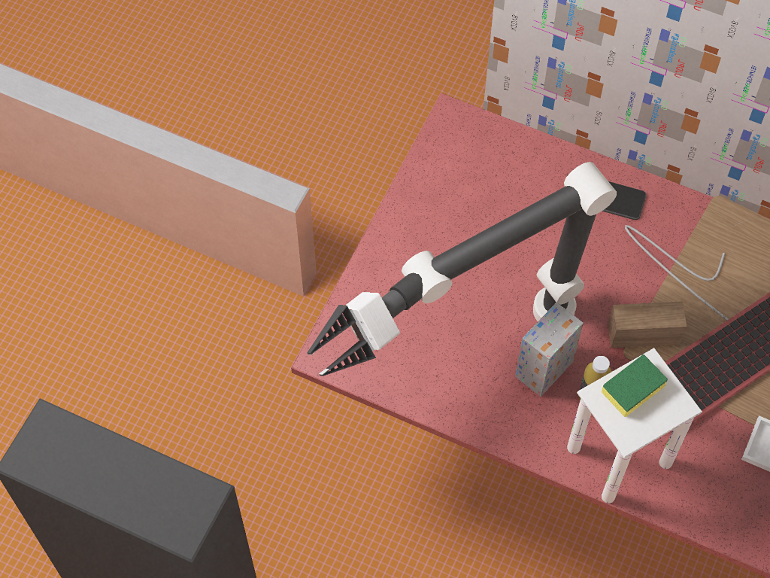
Q: Work out how far the block at (x=647, y=324) is from the camera's viewpoint. In feet, please. Just the number.
A: 9.6
Q: I'd like the distance from the camera to the keyboard at (x=726, y=357). In feet, please. Just the number.
A: 9.8
Q: In the actual world, the keyboard at (x=726, y=357) is how far from the box at (x=548, y=349), in feet? Just the number.
A: 1.3
Q: How far is the box at (x=548, y=349) from where the picture was taken, in feet? Just the number.
A: 9.2
Q: What's the distance from my viewpoint to point (x=699, y=347), in feet? Just the number.
A: 9.8
Q: Depth to point (x=380, y=320), please. In feet, please. Just the number.
A: 8.6
